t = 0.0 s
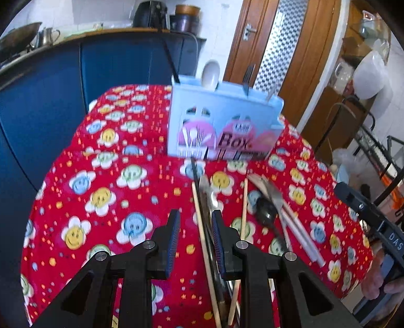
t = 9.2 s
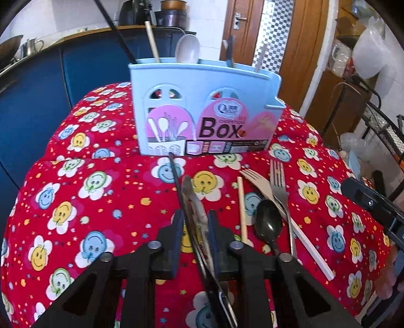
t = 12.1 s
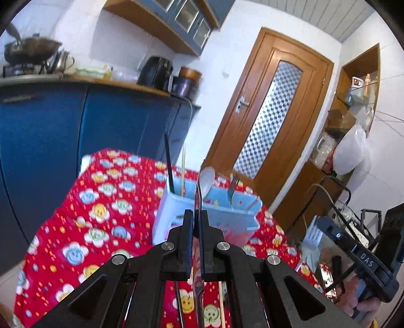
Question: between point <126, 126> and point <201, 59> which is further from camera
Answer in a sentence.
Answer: It would be point <201, 59>.

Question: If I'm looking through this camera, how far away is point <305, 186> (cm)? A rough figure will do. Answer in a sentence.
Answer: It's about 112 cm away.

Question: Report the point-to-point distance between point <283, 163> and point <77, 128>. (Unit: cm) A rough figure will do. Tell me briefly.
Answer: roughly 165 cm

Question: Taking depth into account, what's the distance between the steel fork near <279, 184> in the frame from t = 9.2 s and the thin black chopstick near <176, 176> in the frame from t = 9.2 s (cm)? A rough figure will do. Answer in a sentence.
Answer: It comes to 11 cm.

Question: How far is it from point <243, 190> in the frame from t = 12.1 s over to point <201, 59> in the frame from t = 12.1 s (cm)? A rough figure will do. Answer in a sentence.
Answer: They're about 153 cm apart.

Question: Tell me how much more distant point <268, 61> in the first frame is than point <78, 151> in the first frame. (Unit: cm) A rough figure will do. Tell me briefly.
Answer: Just about 96 cm.

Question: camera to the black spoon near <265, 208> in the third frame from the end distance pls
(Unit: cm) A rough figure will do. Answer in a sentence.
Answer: That's 19 cm.

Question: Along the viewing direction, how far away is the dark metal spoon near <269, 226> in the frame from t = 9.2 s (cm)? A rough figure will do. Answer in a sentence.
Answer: It's about 13 cm away.

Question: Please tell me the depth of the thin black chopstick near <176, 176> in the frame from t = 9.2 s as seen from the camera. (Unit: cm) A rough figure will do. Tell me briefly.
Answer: Approximately 17 cm.

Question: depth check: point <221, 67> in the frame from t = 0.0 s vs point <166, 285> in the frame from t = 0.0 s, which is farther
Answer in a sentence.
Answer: It would be point <221, 67> in the frame from t = 0.0 s.

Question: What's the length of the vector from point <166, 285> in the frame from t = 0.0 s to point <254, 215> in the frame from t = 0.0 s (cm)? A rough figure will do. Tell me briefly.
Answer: About 14 cm.

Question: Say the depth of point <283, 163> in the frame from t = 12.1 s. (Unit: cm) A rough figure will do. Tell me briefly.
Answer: 148 cm, roughly.

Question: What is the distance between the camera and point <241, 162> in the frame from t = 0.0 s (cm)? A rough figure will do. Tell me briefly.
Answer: Close to 26 cm.

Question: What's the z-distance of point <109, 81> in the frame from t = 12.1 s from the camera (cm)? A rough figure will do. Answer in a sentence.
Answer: The depth is 51 cm.

